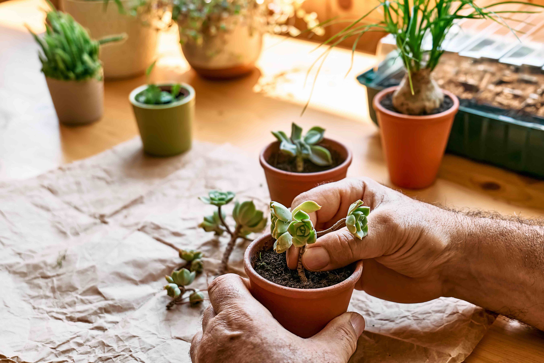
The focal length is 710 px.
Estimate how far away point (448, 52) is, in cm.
89.0
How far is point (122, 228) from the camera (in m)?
0.755
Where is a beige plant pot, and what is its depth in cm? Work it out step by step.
Location: (226, 49)
Edges: (189, 63), (262, 35)
Span in the image = sqrt((262 - 189)**2 + (63 - 35)**2) = 78 px
Actual span ~ 11.5 cm
Distance from the camera = focal length * actual span / span in the image = 710 * 11.5 / 78 = 104.7 cm
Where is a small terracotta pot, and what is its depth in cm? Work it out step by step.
Location: (299, 301)
Edges: (243, 268), (342, 313)
Span in the image = sqrt((342 - 243)**2 + (313 - 268)**2) = 109 px
Actual span ~ 8.4 cm
Distance from the camera = focal length * actual span / span in the image = 710 * 8.4 / 109 = 54.7 cm
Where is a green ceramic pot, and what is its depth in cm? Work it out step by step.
Location: (165, 122)
Edges: (164, 155), (166, 83)
Span in the image = sqrt((166 - 164)**2 + (155 - 83)**2) = 72 px
Actual span ~ 9.0 cm
Distance from the camera = focal length * actual span / span in the image = 710 * 9.0 / 72 = 88.8 cm
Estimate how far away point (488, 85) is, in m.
0.855
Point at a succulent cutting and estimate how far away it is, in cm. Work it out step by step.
Location: (305, 229)
Edges: (271, 234), (365, 219)
Span in the image = sqrt((365 - 271)**2 + (234 - 219)**2) = 95 px
Actual span ~ 7.2 cm
Distance from the camera = focal length * actual span / span in the image = 710 * 7.2 / 95 = 53.8 cm
